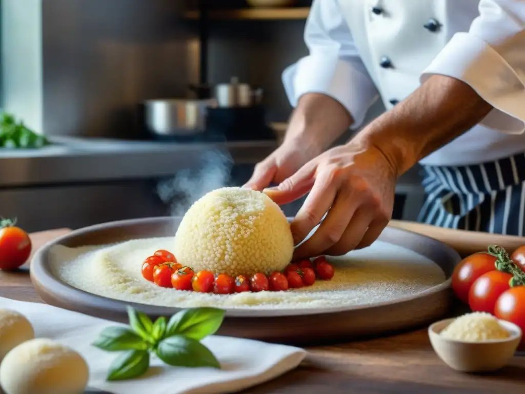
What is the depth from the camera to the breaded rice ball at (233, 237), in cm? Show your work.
Edges: (175, 234), (292, 235)
Real span across the view ≈ 17.7 cm
Apparent span = √((292 − 175)² + (235 − 234)²) = 117 px
Focal length ≈ 730 px
Distance = focal length × real span ÷ apparent span = 730 × 17.7 ÷ 117 = 110.4 cm
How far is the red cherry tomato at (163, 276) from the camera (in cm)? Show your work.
Edges: (164, 263), (164, 287)
Real span across the view ≈ 3.5 cm
Apparent span = 287 − 263 = 24 px
Distance = focal length × real span ÷ apparent span = 730 × 3.5 ÷ 24 = 106.5 cm
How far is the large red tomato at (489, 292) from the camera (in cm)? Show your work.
Edges: (499, 270), (473, 311)
Real span across the view ≈ 6.0 cm
Apparent span = √((499 − 473)² + (311 − 270)²) = 49 px
Distance = focal length × real span ÷ apparent span = 730 × 6.0 ÷ 49 = 89.4 cm
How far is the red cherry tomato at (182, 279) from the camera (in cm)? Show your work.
Edges: (184, 266), (184, 290)
Real span across the view ≈ 3.3 cm
Apparent span = 290 − 266 = 24 px
Distance = focal length × real span ÷ apparent span = 730 × 3.3 ÷ 24 = 100.4 cm
